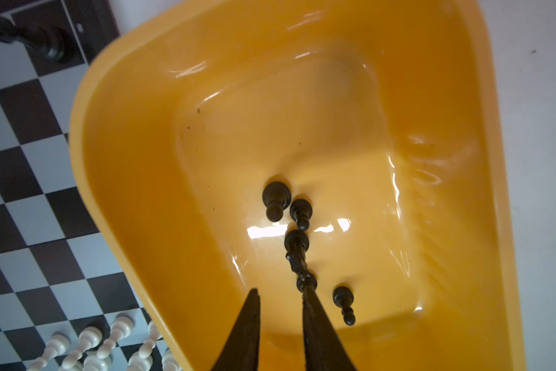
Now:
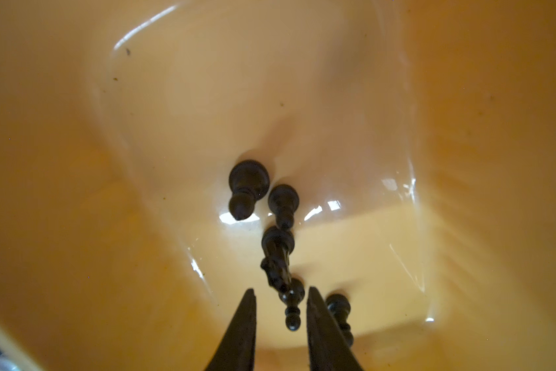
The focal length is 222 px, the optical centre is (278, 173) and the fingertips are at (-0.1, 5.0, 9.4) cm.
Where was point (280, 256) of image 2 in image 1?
[299, 252]
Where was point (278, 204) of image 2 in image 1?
[297, 213]
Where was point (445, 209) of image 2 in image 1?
[420, 218]
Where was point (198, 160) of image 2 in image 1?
[241, 182]
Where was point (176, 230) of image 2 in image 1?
[221, 232]
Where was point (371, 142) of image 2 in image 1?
[364, 170]
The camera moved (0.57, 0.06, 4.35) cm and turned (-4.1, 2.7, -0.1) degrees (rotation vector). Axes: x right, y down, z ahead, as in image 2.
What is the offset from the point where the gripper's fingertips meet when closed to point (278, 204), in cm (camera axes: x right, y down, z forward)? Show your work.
Same point in image 1: (297, 213)
Lens distortion: small
With the camera's turn undone = (297, 213) rotated by (4.1, -2.7, 0.1) degrees = (286, 197)
Disparity in x = 286 - 278 = 8 px, too small to triangulate
Estimated depth ~ 10.6 cm
Right of the camera = (x - centre x) * depth / focal length = (278 - 278) * 10.6 / 222 = 0.0 cm
Down from the camera = (y - centre y) * depth / focal length = (204 - 173) * 10.6 / 222 = 1.5 cm
From the fingertips = (right, down, depth) - fingertips = (0.0, 1.5, 10.6) - (-0.1, 5.0, 9.4) = (0.1, -3.5, 1.2) cm
If I closed now, would that point be between the fingertips? no
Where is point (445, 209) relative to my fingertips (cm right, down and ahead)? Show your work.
Same point in image 1: (420, 218)
Lens distortion: small
With the camera's turn undone = (420, 218) rotated by (4.1, -2.7, 0.1) degrees = (404, 201)
Disparity in x = 404 - 445 = -41 px
Pixels from centre = 404 - 278 = 126 px
Depth = (focal length * move right - pixels from centre * move ahead) / disparity = (222 * 0.57 - 126 * 4.35) / (-41) = (126.54 - 548.1) / (-41) = -421.56 / (-41) = 10.3 cm
Right of the camera = (x - centre x) * depth / focal length = (445 - 278) * 10.3 / 222 = 7.7 cm
Down from the camera = (y - centre y) * depth / focal length = (209 - 173) * 10.3 / 222 = 1.7 cm
From the fingertips = (right, down, depth) - fingertips = (7.7, 1.7, 10.3) - (-0.1, 5.0, 9.4) = (7.8, -3.3, 0.9) cm
If I closed now, would that point be between the fingertips? no
